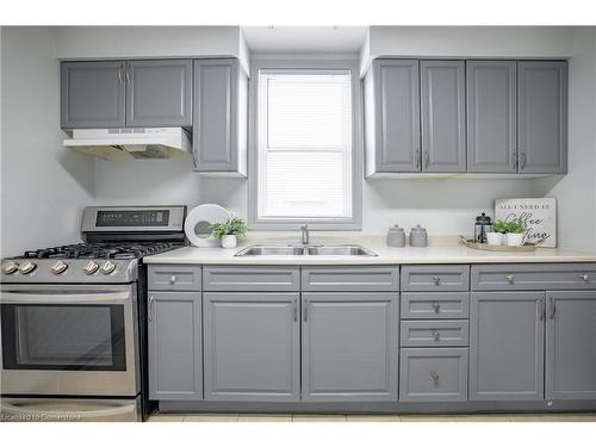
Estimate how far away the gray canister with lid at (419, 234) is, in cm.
252.7
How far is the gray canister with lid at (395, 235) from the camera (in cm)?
252.7
